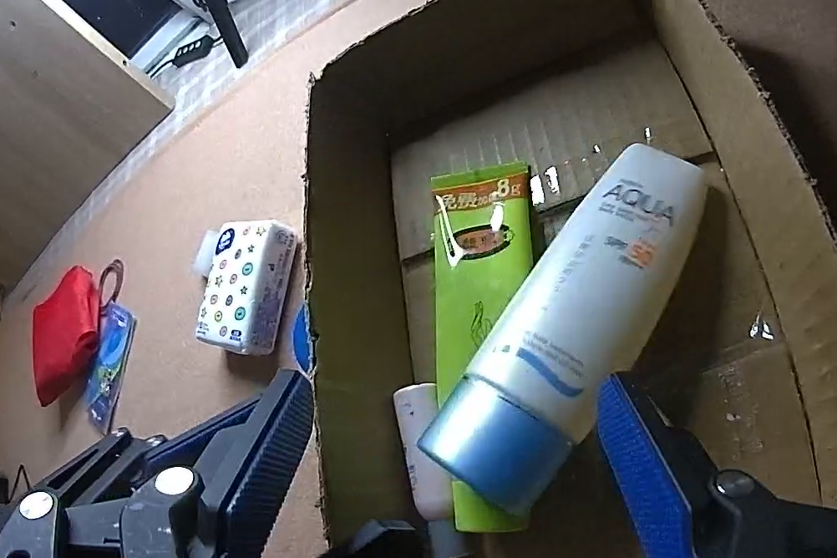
<question>For the red bag at pixel (67, 315) to come late in a sideways sweep across the picture, which side should the sweep start on, left or right?</question>
<answer>right</answer>
<question>If this picture were rotated 90 degrees counterclockwise, which of the green tube at pixel (480, 210) or the white tube at pixel (582, 319) would be further left?</question>
<answer>the green tube</answer>
<question>For someone standing behind the camera and looking the same way, is the cardboard box at pixel (577, 48) to their right or left?</question>
<answer>right</answer>
